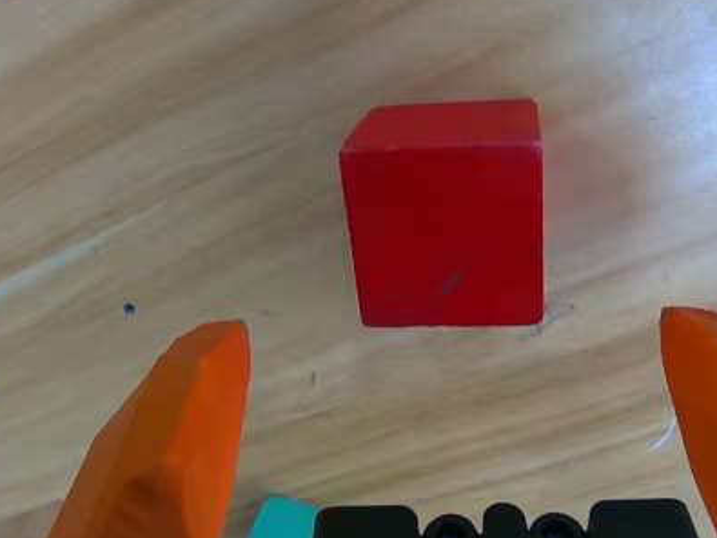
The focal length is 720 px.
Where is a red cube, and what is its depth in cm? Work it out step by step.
Position in the image: (440, 177)
Endpoints: (348, 215), (542, 212)
Size in pixels = sqrt((542 - 348)^2 + (215 - 212)^2) = 194 px
Real size ≈ 3.9 cm
Distance from the camera = focal length * real size / size in pixels = 720 * 3.9 / 194 = 14.5 cm
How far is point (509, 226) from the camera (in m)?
0.141
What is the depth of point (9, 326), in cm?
22.3
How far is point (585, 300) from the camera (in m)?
0.192
